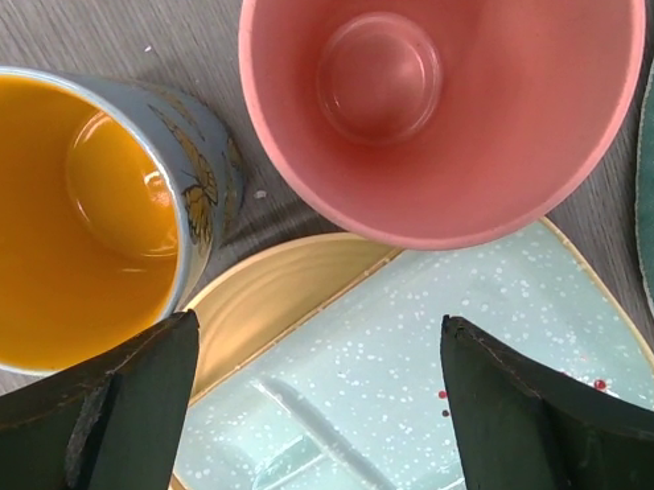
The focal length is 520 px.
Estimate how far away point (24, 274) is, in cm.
17.8
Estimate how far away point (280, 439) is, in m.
0.264
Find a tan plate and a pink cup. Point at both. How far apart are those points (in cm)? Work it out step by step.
Tan plate: pixel (271, 291), depth ≈ 24.6 cm
Pink cup: pixel (437, 93), depth ≈ 23.3 cm
Gap across the image ≈ 11.8 cm
Depth gap = 24.6 - 23.3 = 1.3 cm
Straight-line distance = sqrt(gap across the image^2 + depth gap^2) = sqrt(11.8^2 + 1.3^2) = 11.9 cm
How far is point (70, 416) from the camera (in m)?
0.078
